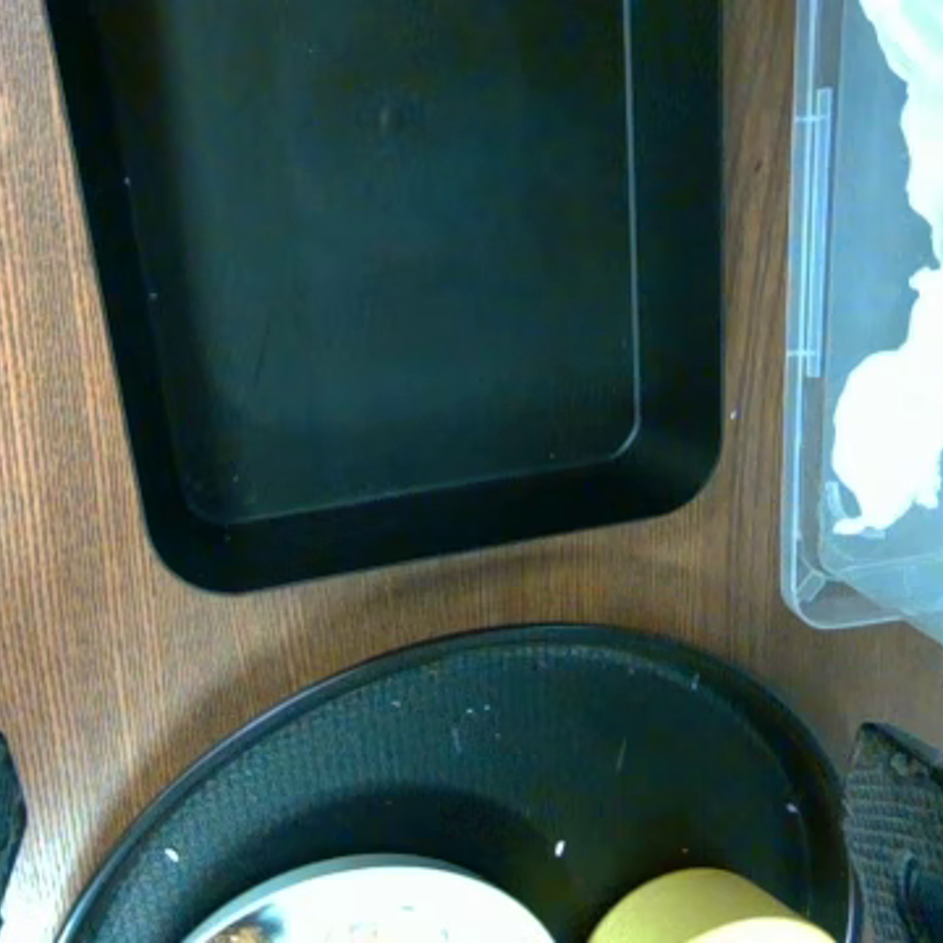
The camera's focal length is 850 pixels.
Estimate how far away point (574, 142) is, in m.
0.291
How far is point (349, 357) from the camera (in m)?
0.289
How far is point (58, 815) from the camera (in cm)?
30.3
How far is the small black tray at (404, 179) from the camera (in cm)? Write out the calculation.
Actual size: about 20.1 cm
Opposite edges: (103, 295), (719, 295)
Size in pixels = 719 - 103 = 616 px
Distance from the camera = focal length * actual size / size in pixels = 850 * 20.1 / 616 = 27.7 cm
